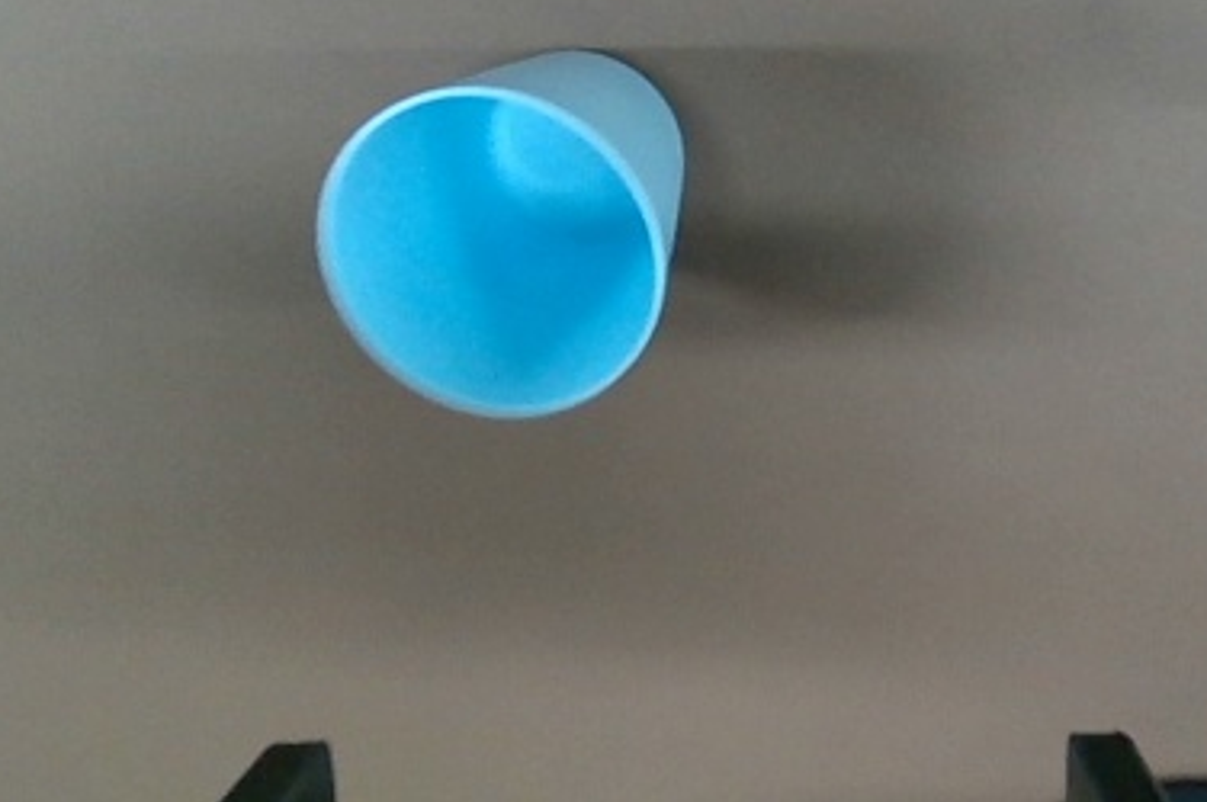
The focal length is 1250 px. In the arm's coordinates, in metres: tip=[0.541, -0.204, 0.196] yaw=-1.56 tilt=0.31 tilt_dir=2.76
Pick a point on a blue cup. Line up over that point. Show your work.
Blue cup: pixel (499, 216)
Spot straight below the gripper: (828, 231)
Gap right in the picture ≈ -0.089 m
Gap up in the picture ≈ 0.008 m
Picture right, in the arm's axes = (cos(yaw), sin(yaw)) = (cos(-1.56), sin(-1.56)) = (0.011, -1.000)
Picture up, in the arm's axes = (-sin(yaw), cos(yaw)) = (1.000, 0.011)
Move = gap right × picture right + gap up × picture up = -0.089 × (0.011, -1.000) + 0.008 × (1.000, 0.011) = (0.007, 0.089) m
New position = tip + move = (0.541, -0.204) + (0.007, 0.089) = (0.548, -0.115) m
Length of the move = √(0.007² + 0.089²) = 0.089 m
Lined up already (within 0.02 m)? 0.089 ≥ 0.02, so no
